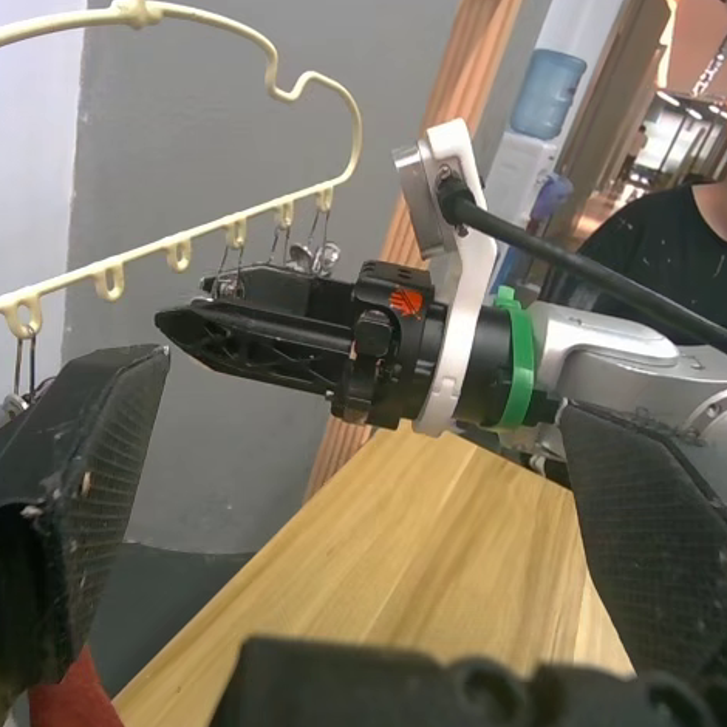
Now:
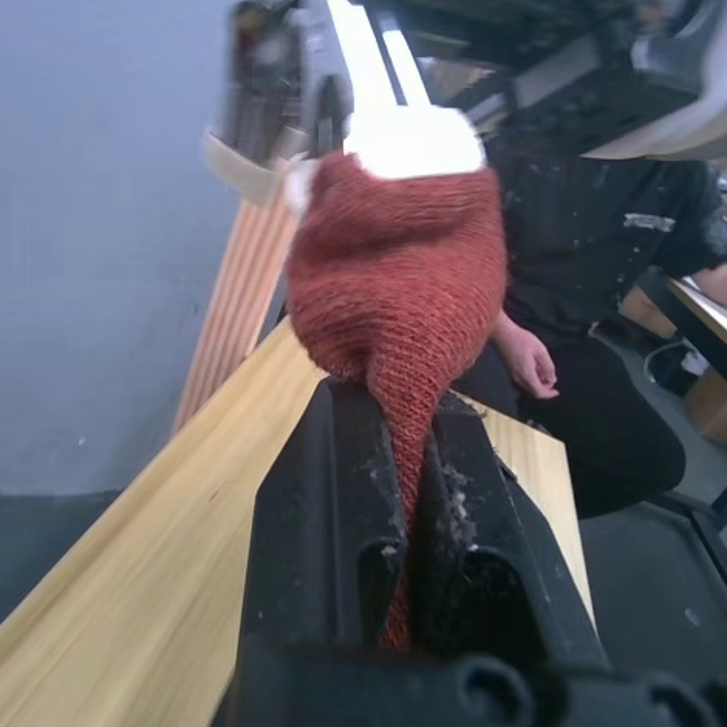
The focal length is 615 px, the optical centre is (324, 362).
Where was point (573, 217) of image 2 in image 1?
[690, 306]
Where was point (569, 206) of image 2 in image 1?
[686, 296]
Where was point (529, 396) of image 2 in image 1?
hidden
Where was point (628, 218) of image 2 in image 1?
out of view
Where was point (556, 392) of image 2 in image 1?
hidden
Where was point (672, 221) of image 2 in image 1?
out of view
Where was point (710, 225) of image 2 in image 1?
out of view
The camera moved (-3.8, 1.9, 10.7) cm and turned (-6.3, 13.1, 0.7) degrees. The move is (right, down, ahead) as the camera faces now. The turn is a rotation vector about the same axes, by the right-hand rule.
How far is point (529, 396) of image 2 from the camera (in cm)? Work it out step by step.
In image 1: hidden, so can't triangulate
Estimated depth: about 95.8 cm
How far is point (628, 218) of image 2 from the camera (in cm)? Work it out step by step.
In image 1: out of view, so can't triangulate
Estimated depth: about 93.8 cm
